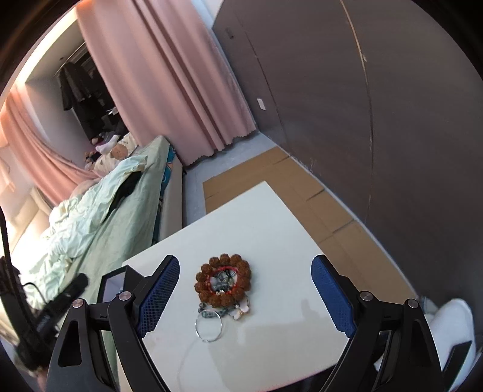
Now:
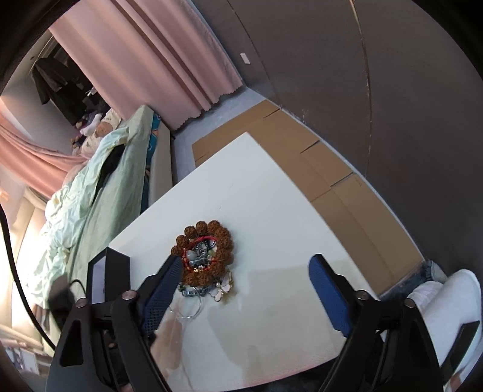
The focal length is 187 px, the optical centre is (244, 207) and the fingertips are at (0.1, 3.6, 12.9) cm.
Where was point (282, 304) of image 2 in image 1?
[293, 322]
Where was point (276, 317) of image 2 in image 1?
[287, 333]
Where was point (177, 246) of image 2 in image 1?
[202, 272]
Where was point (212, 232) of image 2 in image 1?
[235, 264]
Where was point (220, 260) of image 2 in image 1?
[241, 286]
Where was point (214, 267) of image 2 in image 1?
[237, 292]
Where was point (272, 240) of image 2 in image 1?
[285, 273]
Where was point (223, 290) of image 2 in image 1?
[242, 311]
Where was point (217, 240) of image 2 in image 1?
[239, 270]
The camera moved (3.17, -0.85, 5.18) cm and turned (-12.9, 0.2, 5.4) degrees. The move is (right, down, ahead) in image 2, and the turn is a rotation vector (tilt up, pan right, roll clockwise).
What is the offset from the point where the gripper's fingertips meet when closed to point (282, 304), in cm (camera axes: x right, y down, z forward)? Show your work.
Match in image 1: (293, 322)
Lens distortion: too large to triangulate
Depth ≈ 16.9 cm
Right of the camera ≈ 3.9 cm
Down from the camera ≈ 9.9 cm
Offset = (right, down, depth) − fingertips = (3.9, 9.9, 16.9) − (0.1, 3.6, 12.9) = (3.8, 6.3, 4.0) cm
If I closed now, would that point be between the fingertips? no
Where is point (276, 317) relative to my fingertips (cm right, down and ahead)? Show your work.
Match in image 1: (287, 333)
Lens distortion: too large to triangulate
Depth ≈ 16.4 cm
Right of the camera ≈ 3.3 cm
Down from the camera ≈ 11.2 cm
Offset = (right, down, depth) − fingertips = (3.3, 11.2, 16.4) − (0.1, 3.6, 12.9) = (3.2, 7.6, 3.5) cm
If I closed now, would that point be between the fingertips? no
